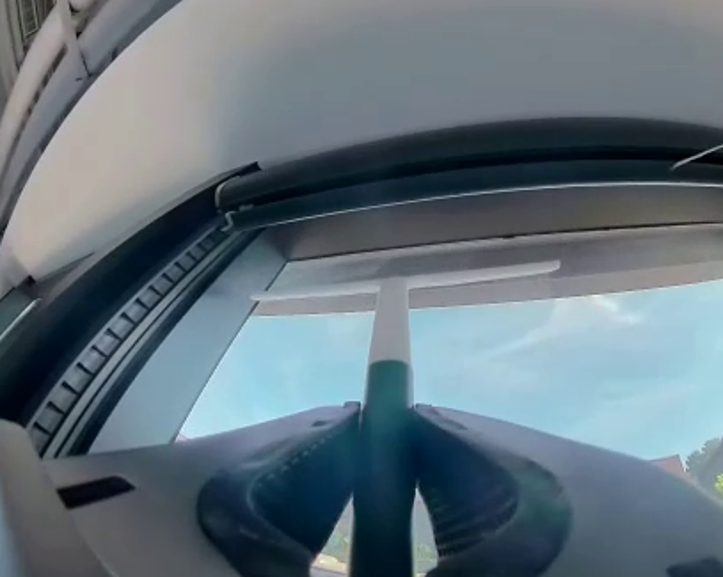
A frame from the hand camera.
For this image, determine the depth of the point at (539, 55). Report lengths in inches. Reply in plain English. The point at (539, 55) lies at roughly 7.3in from the camera.
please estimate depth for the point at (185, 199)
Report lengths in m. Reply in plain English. The range from the camera to the point at (185, 199) is 0.230m.
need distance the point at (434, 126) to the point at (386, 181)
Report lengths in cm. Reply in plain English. Straight-line distance, the point at (434, 126) to the point at (386, 181): 14.1cm.
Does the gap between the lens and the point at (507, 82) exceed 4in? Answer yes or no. yes
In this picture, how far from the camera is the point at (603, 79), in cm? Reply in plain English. Measured from the camera, the point at (603, 79) is 17.5cm away.
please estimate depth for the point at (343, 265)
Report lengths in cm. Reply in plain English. The point at (343, 265) sits 29.4cm from the camera.
